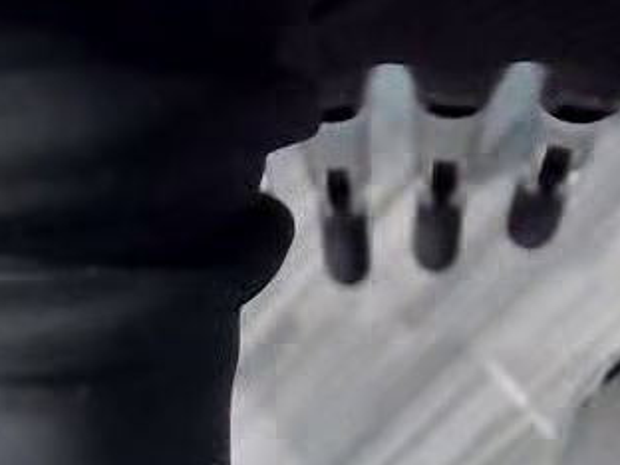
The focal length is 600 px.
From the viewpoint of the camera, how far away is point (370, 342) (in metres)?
0.60

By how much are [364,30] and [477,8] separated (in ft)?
0.05

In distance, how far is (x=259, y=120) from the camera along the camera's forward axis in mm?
57

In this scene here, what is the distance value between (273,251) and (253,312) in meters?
0.64

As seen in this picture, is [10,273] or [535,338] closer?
[10,273]

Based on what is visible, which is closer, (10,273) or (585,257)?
(10,273)

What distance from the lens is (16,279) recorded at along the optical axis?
0.06 m

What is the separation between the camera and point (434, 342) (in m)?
0.56

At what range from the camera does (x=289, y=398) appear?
0.67m

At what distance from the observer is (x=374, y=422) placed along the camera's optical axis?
0.59 m

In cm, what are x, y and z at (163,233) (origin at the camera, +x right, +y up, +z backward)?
(-1.3, 0.0, -5.8)

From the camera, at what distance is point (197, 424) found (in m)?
0.07

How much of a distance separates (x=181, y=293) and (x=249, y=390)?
658 mm

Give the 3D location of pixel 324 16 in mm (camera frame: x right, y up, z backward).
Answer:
(2, 21, -63)

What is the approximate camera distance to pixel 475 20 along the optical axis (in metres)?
0.08

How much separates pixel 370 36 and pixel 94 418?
0.168ft

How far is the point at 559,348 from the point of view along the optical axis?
47.5 cm

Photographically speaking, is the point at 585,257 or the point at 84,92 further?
the point at 585,257

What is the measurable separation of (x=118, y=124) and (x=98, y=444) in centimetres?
3.3

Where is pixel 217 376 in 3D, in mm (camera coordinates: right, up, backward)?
(-11, -17, -70)
